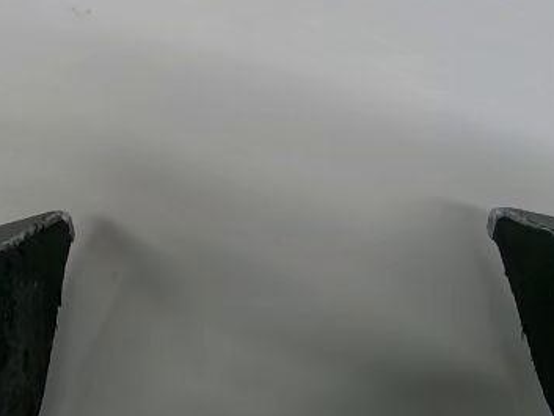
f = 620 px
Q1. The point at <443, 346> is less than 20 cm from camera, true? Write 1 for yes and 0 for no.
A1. 1

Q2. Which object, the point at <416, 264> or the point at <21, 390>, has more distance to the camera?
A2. point at <416, 264>

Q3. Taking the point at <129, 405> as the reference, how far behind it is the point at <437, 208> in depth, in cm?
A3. 2.4

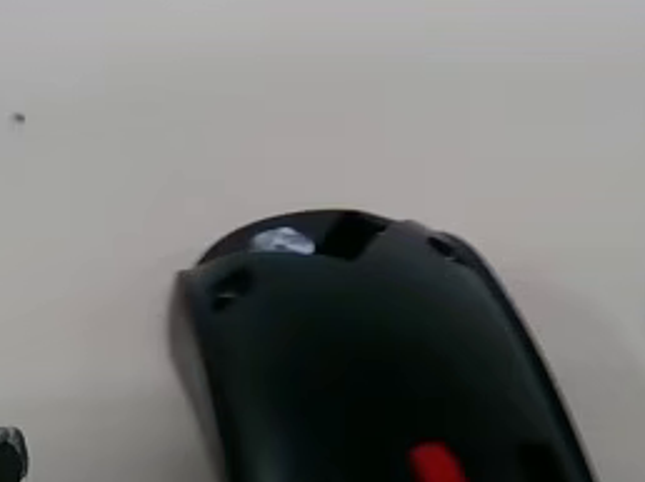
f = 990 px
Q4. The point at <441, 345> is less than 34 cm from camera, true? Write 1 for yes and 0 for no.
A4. 1

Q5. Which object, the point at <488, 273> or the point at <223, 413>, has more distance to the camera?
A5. point at <488, 273>

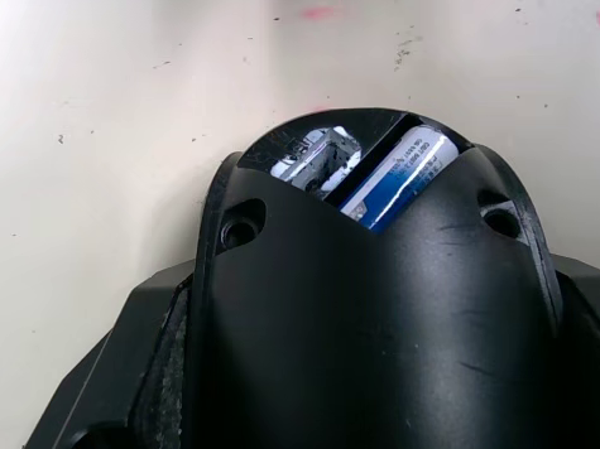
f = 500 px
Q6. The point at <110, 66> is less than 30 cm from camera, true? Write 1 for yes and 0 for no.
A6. 1

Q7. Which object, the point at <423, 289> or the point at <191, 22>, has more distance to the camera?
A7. point at <191, 22>

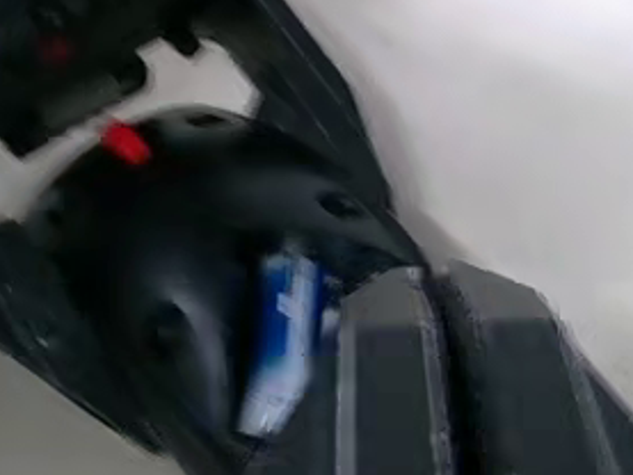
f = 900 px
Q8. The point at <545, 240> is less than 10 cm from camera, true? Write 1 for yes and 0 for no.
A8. 0

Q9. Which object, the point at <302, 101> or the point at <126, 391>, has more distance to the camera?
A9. point at <302, 101>

